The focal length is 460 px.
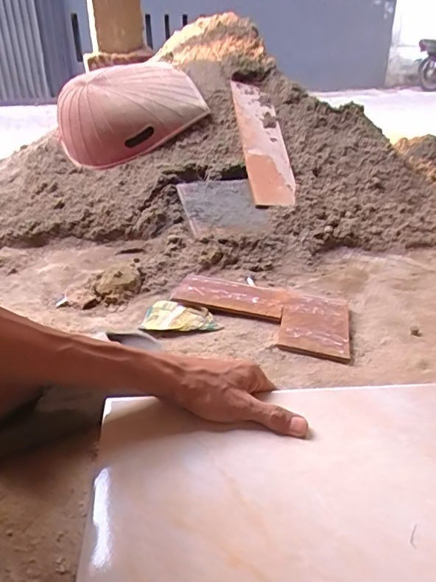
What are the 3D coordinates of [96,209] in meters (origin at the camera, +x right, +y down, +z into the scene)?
(-0.283, -0.190, 1.073)

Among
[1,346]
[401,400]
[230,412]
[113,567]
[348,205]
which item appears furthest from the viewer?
[348,205]

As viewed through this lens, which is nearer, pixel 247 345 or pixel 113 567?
pixel 113 567

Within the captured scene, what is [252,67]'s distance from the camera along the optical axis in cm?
128.8

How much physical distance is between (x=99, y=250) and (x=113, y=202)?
0.124m

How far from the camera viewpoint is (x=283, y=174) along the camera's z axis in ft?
3.615

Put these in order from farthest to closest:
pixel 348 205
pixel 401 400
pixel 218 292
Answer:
pixel 348 205, pixel 218 292, pixel 401 400

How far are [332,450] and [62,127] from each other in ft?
3.689

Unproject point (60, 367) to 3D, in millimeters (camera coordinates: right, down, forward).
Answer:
(-143, 69, 416)

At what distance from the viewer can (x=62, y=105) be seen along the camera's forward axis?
4.111ft

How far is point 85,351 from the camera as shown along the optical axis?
428mm

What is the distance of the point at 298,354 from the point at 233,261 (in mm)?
286

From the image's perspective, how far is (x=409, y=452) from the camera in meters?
0.435

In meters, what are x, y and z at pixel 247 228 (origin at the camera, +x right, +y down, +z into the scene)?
(0.063, -0.136, 0.993)

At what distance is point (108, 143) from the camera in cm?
117.1

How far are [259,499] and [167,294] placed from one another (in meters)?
0.505

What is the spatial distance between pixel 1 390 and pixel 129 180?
2.371 ft

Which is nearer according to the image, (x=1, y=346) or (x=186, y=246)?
(x=1, y=346)

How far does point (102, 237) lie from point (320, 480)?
79.2 centimetres

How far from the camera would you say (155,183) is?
108.0 centimetres

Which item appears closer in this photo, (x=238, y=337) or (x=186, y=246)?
(x=238, y=337)

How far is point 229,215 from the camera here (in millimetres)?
1020

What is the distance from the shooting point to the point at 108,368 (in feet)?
1.402
